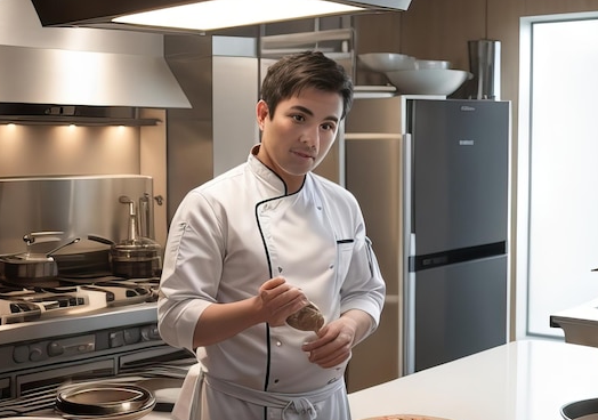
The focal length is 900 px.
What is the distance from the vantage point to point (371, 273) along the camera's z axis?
6.23ft

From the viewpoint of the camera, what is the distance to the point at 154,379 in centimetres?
236

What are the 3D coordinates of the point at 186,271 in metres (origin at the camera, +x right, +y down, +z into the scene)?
(-0.20, 0.11, 1.65)

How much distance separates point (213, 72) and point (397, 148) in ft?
3.03

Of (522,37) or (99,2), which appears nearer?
(99,2)

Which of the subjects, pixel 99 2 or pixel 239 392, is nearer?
pixel 99 2

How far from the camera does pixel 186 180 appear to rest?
3873mm

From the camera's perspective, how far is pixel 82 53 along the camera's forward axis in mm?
3538

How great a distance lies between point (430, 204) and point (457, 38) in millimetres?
1264

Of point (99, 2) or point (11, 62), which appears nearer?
point (99, 2)

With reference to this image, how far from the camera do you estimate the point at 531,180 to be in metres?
4.93

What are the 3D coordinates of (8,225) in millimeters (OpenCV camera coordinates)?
(-1147, 61, 3580)

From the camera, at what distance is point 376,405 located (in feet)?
7.00

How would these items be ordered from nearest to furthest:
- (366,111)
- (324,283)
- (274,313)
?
1. (274,313)
2. (324,283)
3. (366,111)

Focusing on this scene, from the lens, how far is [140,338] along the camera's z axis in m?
3.36

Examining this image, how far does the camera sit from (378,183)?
4.18m

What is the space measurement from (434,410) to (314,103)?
2.78 feet

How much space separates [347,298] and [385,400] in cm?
44

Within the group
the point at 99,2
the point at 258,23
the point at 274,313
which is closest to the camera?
the point at 99,2

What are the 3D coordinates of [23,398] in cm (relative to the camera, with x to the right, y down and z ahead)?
(-73, 50, 241)

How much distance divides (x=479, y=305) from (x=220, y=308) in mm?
3174

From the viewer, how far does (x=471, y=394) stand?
2230mm

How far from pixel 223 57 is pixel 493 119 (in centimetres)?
153
